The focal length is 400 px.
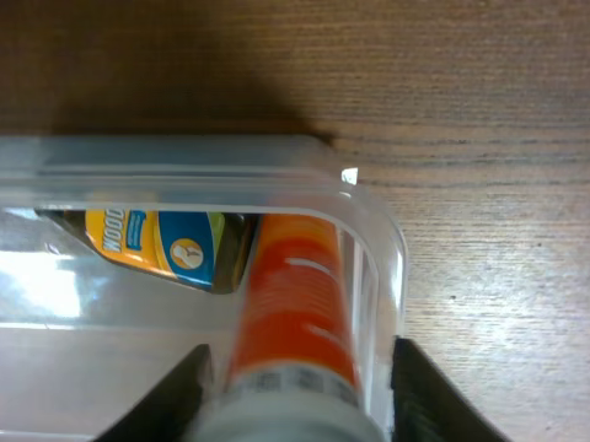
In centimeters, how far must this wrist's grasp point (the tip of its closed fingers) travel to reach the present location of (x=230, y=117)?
11.9

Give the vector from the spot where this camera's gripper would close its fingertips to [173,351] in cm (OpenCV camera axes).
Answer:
(-7.1, 4.4, 14.3)

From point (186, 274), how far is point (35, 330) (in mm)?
140

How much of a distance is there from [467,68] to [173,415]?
0.165 metres

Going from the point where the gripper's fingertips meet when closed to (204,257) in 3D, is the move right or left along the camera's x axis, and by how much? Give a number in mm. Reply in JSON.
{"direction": "left", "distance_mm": 35}

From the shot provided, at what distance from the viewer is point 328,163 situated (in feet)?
0.598

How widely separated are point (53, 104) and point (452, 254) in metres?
0.203

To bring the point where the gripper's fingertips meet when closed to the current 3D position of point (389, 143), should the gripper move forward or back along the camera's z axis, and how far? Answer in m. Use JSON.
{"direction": "forward", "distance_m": 0.084}

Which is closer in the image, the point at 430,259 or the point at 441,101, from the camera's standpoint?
the point at 441,101

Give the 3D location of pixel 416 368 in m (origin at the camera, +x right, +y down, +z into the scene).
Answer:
(0.024, 0.029, 0.079)

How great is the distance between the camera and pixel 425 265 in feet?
0.664

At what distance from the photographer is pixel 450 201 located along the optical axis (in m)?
0.188

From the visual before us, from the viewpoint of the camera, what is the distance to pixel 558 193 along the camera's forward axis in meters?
0.183

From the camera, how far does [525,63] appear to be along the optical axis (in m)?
0.163

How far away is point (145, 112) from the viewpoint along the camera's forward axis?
179 millimetres

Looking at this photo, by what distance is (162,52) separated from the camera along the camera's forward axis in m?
0.168

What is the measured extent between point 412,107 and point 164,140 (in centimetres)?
11.2

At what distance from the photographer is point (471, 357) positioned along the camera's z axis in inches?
8.84

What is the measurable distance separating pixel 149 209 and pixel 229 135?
5.1cm

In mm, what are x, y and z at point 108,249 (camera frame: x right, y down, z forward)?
(-78, 12, 166)

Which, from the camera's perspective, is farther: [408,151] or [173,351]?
[173,351]

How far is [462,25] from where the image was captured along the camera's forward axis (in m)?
0.158

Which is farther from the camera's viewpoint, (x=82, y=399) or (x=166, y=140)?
(x=82, y=399)

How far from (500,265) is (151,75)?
188mm

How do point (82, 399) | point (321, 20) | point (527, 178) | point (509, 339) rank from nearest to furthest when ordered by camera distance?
point (321, 20), point (527, 178), point (509, 339), point (82, 399)

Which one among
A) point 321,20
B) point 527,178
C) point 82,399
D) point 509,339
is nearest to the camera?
point 321,20

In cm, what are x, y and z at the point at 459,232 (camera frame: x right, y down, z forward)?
(7.9, 0.6, 19.4)
